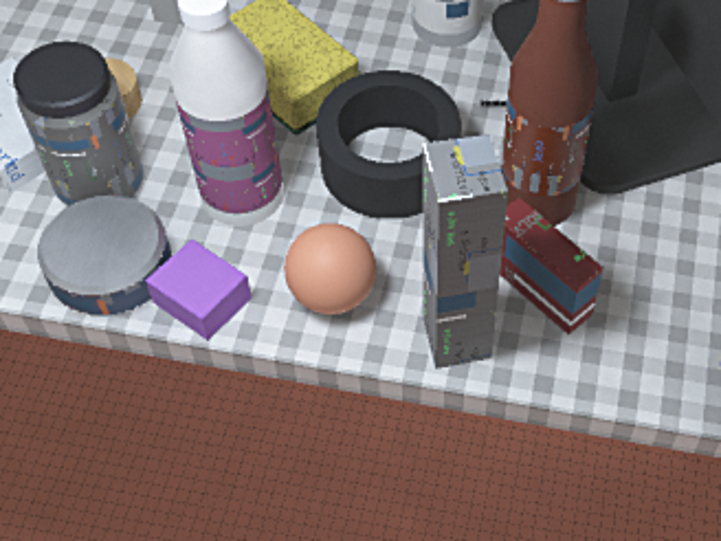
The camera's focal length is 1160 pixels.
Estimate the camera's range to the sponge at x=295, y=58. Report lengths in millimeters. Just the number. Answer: 921
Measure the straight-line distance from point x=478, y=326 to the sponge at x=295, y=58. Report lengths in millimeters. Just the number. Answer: 283
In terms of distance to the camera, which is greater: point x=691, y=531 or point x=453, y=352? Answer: point x=691, y=531
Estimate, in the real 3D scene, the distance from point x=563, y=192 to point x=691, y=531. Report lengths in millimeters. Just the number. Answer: 886
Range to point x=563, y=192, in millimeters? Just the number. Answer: 838
